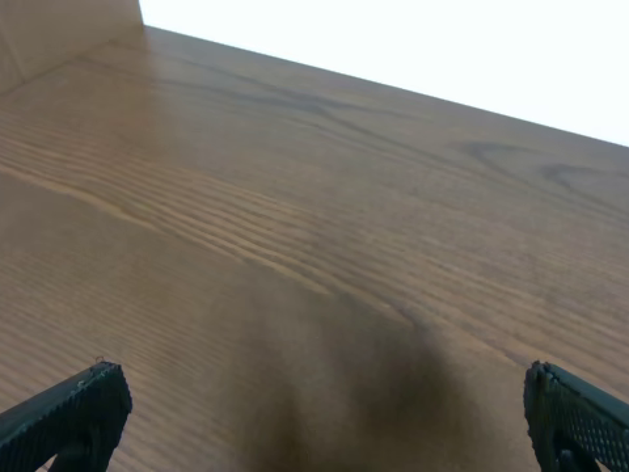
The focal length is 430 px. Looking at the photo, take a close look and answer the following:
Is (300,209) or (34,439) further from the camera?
(300,209)

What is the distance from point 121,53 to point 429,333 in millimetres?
564

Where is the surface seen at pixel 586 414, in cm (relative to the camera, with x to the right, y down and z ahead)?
(4.8, 3.1, 7.3)

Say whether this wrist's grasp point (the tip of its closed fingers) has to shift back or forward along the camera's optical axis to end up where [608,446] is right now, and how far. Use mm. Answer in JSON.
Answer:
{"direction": "back", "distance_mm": 27}

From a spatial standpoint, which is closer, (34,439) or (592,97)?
(34,439)

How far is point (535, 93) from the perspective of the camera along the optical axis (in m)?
0.50

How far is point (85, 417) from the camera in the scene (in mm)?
81

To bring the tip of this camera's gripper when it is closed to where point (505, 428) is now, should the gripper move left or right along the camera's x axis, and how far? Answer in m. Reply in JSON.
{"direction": "right", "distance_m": 0.118}

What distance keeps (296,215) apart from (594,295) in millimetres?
256

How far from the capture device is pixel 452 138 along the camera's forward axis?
19.28 inches

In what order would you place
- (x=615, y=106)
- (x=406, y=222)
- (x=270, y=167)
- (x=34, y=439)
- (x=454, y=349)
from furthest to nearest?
(x=615, y=106) → (x=270, y=167) → (x=406, y=222) → (x=454, y=349) → (x=34, y=439)

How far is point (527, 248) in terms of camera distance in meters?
0.37

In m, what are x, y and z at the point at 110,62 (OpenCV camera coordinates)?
(-0.276, -0.235, 0.577)

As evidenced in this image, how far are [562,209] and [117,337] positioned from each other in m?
0.41

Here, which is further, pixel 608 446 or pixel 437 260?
pixel 437 260

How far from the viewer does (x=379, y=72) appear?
1.854 ft

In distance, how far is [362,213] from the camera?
392 mm

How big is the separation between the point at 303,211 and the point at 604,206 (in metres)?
0.30

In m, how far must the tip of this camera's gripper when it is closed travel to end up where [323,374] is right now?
0.19

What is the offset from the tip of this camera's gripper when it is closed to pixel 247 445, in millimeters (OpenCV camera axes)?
(-40, 88, 152)

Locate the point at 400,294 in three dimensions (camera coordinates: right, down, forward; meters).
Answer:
(0.067, 0.045, 0.330)

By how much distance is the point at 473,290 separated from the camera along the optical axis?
335 millimetres

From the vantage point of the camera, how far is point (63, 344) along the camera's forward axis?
11.24 inches

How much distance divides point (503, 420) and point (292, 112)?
0.39 m

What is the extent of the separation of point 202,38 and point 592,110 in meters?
0.54

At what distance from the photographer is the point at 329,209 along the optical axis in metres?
0.39

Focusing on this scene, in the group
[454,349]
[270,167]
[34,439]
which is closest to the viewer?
[34,439]
